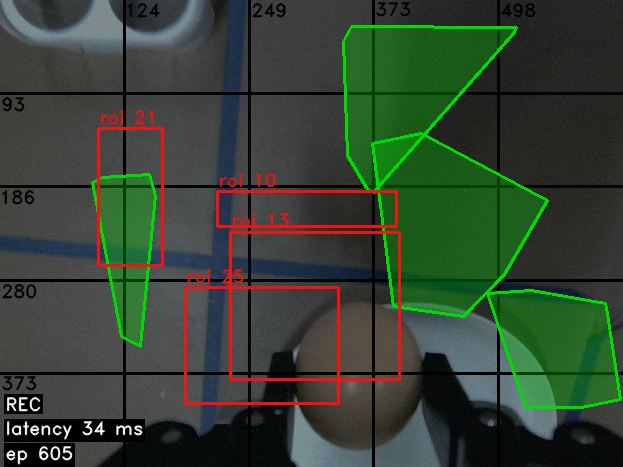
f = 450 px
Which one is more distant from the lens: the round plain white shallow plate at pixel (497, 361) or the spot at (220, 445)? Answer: That would be the round plain white shallow plate at pixel (497, 361).
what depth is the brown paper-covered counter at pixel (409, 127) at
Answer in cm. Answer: The brown paper-covered counter at pixel (409, 127) sits about 25.3 centimetres away.
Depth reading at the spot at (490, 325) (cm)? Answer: Estimated at 26.0 centimetres.
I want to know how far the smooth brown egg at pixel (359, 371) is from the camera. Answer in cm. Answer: Somewhere near 13.4 centimetres.
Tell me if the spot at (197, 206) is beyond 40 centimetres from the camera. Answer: No
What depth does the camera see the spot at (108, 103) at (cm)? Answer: Estimated at 25.3 centimetres.
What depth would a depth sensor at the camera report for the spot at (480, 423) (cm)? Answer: 10.6 centimetres from the camera.
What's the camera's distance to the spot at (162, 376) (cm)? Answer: Close to 29.1 centimetres.
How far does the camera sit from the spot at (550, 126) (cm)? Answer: Approximately 25.1 centimetres.
